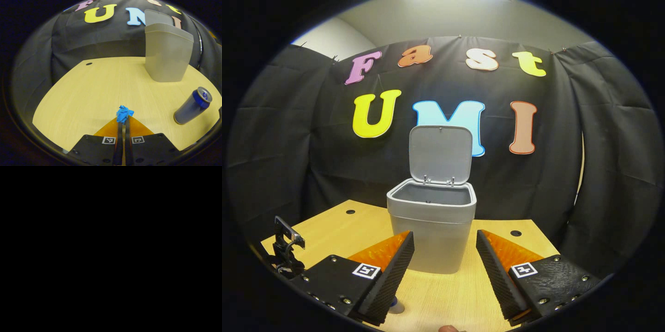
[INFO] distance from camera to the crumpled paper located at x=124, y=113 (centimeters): 12.6
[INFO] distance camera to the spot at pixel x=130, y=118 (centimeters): 12.0
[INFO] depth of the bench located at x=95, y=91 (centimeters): 29.7
